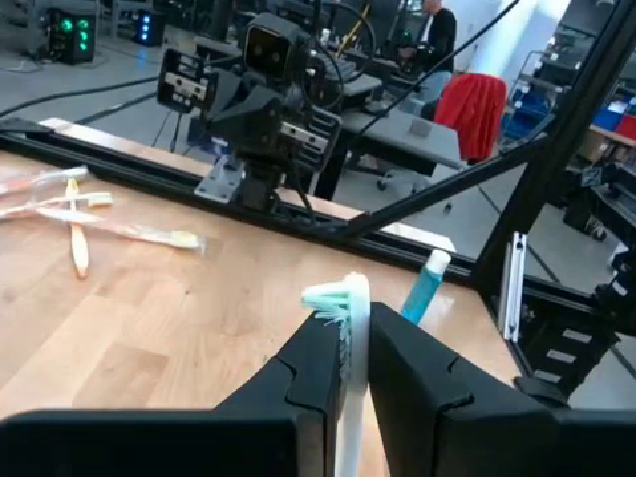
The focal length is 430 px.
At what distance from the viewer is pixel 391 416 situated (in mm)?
82

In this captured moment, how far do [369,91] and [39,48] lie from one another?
13.263 ft

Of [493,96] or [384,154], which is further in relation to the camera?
[493,96]

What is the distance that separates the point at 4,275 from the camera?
0.380 meters

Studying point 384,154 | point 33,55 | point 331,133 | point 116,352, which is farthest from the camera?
point 33,55

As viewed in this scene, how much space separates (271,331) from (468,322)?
277mm

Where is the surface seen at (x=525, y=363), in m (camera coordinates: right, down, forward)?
(0.248, 0.150, 0.516)

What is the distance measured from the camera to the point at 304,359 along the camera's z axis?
0.073 meters

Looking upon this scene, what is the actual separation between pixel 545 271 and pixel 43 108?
3.786 metres

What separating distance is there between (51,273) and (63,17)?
15.694 feet

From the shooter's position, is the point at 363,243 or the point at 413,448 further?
the point at 363,243

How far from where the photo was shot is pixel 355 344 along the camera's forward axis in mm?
97

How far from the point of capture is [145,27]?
545.6cm

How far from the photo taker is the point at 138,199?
1.896 feet

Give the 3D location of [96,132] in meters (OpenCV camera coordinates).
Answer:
(-0.383, -0.183, 0.732)

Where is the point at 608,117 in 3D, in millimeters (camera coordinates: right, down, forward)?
(3061, -1272, 4558)

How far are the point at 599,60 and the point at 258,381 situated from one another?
61.2 centimetres

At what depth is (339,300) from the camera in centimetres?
10.4

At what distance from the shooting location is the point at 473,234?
331.3cm

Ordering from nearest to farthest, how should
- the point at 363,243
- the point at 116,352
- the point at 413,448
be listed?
the point at 413,448 → the point at 116,352 → the point at 363,243

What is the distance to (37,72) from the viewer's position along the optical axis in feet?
12.007

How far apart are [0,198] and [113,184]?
0.463 ft

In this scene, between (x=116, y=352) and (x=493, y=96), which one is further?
(x=493, y=96)
